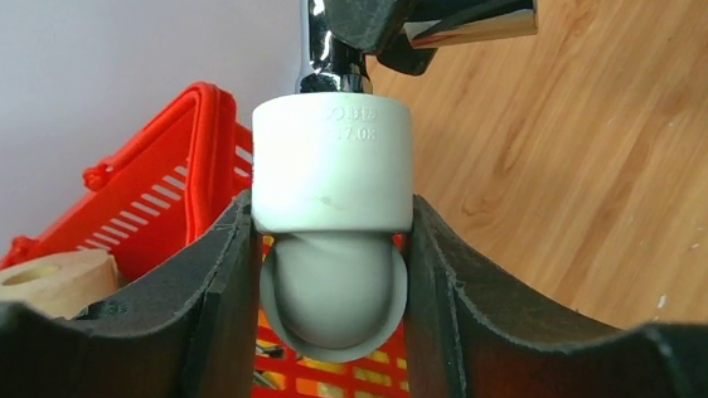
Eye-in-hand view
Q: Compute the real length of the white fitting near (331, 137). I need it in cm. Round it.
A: roughly 6 cm
